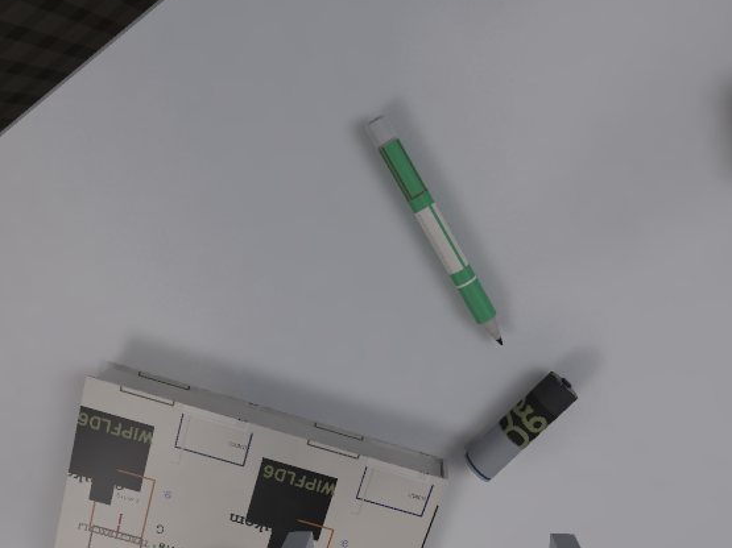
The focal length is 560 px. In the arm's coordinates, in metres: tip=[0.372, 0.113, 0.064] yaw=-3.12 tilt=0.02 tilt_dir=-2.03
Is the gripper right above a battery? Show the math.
Battery: pixel (520, 426)
Where the gripper would land: (429, 409)
Offset right in the image ≈ 0.035 m
Offset up in the image ≈ 0.000 m
Image right, in the arm's axes = (cos(yaw), sin(yaw)) = (cos(-3.12), sin(-3.12)) = (-1.000, -0.022)
Image up, in the arm's axes = (-sin(yaw), cos(yaw)) = (0.022, -1.000)
Move = offset right × image right + offset up × image up = 0.035 × (-1.000, -0.022) + 0.000 × (0.022, -1.000) = (-0.035, -0.001) m
Goal = tip + move = (0.372, 0.113) + (-0.035, -0.001) = (0.337, 0.112) m
Distance to move = √((-0.035)² + (-0.001)²) = 0.035 m
Lined up (within 0.02 m)? 0.035 ≥ 0.02, so no
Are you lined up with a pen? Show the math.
Pen: pixel (433, 224)
Where the gripper would land: (429, 409)
Offset right in the image ≈ 0.001 m
Offset up in the image ≈ 0.077 m
Image right, in the arm's axes = (cos(yaw), sin(yaw)) = (cos(-3.12), sin(-3.12)) = (-1.000, -0.022)
Image up, in the arm's axes = (-sin(yaw), cos(yaw)) = (0.022, -1.000)
Move = offset right × image right + offset up × image up = 0.001 × (-1.000, -0.022) + 0.077 × (0.022, -1.000) = (0.001, -0.077) m
Goal = tip + move = (0.372, 0.113) + (0.001, -0.077) = (0.373, 0.036) m
Distance to move = √(0.001² + (-0.077)²) = 0.077 m
Lined up (within 0.02 m)? 0.077 ≥ 0.02, so no
